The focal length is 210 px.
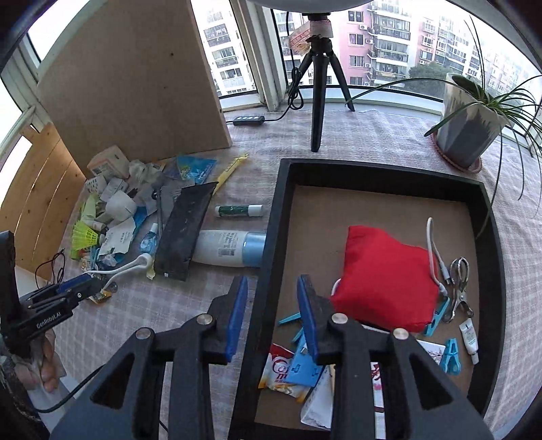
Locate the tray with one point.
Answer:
(271, 237)

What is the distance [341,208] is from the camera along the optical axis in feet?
0.871

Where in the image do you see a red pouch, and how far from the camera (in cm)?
(382, 281), 17.0 cm

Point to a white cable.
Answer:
(433, 246)

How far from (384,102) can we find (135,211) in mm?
549

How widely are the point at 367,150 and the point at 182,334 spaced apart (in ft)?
1.140

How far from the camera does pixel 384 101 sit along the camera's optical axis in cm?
34.0

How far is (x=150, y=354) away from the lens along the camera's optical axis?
5.4cm

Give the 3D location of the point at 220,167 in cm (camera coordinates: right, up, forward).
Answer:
(-8.7, 10.1, 34.6)

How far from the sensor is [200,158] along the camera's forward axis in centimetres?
37.1

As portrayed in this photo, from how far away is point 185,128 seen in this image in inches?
13.18

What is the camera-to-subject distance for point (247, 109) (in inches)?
16.30

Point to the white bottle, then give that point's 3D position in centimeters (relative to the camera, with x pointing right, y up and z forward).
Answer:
(234, 248), at (-4.2, -2.7, 23.9)

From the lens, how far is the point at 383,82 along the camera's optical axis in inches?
13.00

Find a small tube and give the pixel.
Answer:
(468, 342)

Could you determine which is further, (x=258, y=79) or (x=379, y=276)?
(x=258, y=79)

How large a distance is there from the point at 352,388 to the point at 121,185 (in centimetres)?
50.2

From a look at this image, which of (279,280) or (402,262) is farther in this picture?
(279,280)

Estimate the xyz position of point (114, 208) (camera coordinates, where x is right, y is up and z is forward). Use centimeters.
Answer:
(-28.3, 3.2, 30.4)

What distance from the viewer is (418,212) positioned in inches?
9.38

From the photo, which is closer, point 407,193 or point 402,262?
point 402,262

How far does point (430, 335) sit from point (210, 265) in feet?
0.963
